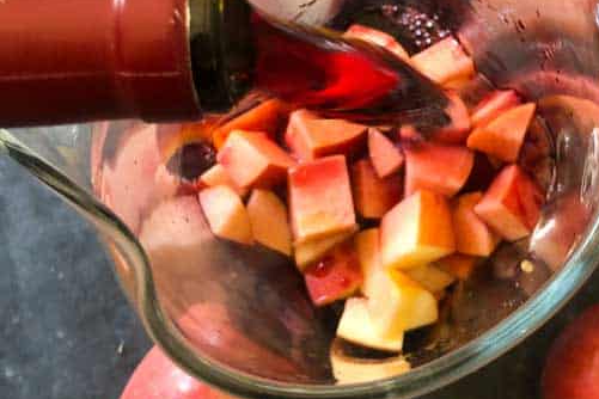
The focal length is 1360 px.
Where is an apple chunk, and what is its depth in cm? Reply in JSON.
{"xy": [392, 289], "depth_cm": 43.5}
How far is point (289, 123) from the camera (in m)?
0.445
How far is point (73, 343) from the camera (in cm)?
50.8
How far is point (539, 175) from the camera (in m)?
0.446
